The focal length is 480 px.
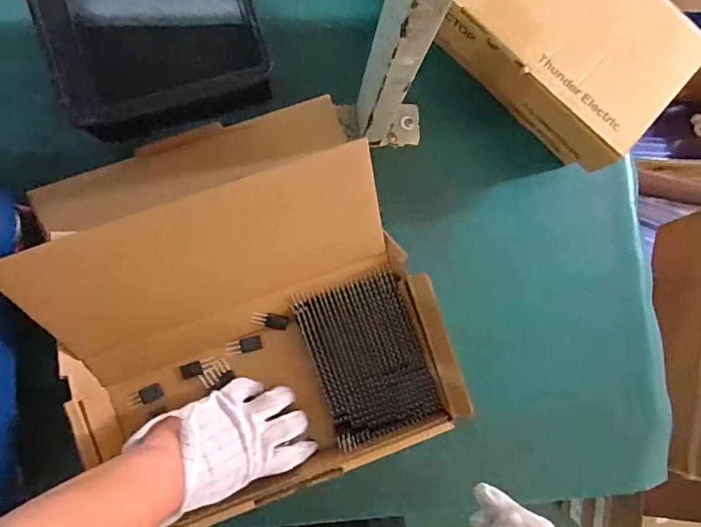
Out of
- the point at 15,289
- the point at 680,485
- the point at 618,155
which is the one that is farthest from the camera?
the point at 680,485

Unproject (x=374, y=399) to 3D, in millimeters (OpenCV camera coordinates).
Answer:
(25, 141, 501)

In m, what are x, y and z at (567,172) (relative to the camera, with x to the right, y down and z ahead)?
(0.261, -0.109, 0.581)

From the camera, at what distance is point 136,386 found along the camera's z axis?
51.1 cm

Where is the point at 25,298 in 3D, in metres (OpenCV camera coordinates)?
(-0.277, 0.030, 0.412)

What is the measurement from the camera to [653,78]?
18.80 inches

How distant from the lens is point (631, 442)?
0.551m

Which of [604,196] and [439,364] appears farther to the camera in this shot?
[604,196]

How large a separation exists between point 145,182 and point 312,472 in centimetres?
33.8

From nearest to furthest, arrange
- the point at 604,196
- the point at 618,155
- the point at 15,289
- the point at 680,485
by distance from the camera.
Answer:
the point at 15,289 < the point at 618,155 < the point at 604,196 < the point at 680,485

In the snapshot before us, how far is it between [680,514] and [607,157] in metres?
1.270

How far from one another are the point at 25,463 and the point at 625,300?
0.673 metres

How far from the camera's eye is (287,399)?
0.481m

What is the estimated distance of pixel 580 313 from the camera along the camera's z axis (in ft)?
1.952

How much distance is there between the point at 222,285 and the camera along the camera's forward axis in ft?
1.600

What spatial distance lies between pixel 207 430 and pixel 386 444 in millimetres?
178

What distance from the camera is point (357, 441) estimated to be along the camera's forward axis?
19.51 inches

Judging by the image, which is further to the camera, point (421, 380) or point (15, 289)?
point (421, 380)

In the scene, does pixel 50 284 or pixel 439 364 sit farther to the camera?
pixel 439 364

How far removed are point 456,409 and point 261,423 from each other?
19.1 centimetres

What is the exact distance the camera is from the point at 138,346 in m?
0.496

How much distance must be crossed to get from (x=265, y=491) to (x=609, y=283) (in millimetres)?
453

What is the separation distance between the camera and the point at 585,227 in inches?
23.06
